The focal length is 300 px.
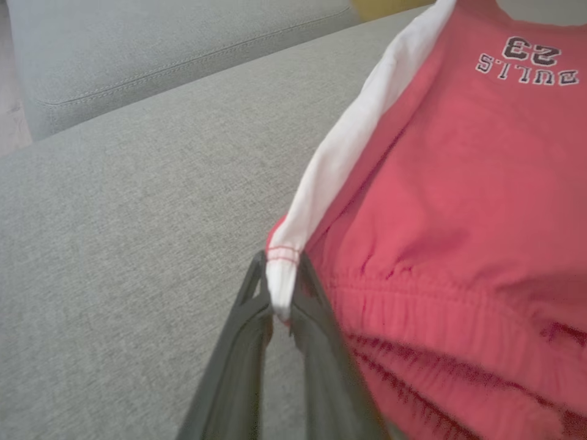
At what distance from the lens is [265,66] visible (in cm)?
27.3

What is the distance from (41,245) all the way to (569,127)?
28.3 cm

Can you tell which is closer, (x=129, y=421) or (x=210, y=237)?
(x=129, y=421)

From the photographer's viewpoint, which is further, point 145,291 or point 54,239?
point 54,239

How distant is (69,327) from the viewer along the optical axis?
0.117 meters

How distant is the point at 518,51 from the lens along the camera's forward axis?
0.687 ft

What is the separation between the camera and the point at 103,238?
146 millimetres

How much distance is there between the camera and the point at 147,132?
21.1 centimetres

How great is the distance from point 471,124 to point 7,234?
10.33 inches

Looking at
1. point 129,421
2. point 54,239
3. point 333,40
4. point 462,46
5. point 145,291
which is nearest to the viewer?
point 129,421

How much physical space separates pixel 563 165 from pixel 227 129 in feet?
0.603

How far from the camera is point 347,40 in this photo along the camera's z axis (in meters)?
0.299

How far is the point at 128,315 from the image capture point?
0.119 metres

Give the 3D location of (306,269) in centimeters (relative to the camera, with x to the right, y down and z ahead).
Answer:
(0.4, 1.5, 9.1)

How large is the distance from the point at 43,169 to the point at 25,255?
7.9cm

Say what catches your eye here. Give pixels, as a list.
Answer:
- elastic waistband (438, 317)

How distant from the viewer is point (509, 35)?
221mm

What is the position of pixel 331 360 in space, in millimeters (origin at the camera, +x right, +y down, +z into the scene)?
(8, 30, 63)
